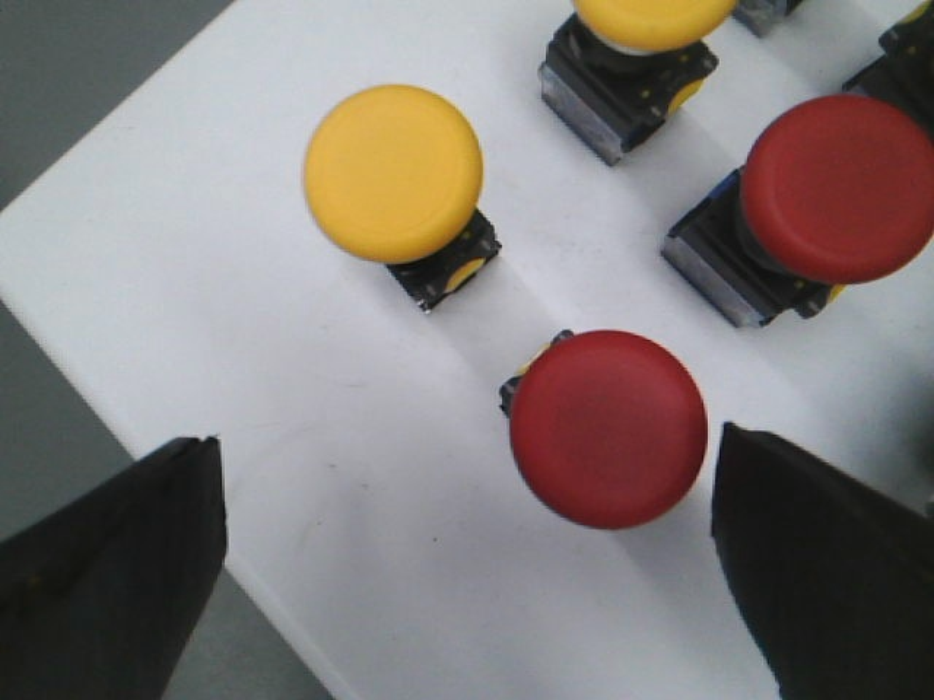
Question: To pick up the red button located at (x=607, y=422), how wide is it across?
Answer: Approx. 3.8 centimeters.

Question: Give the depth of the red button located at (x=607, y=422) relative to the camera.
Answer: Approx. 13.9 centimeters.

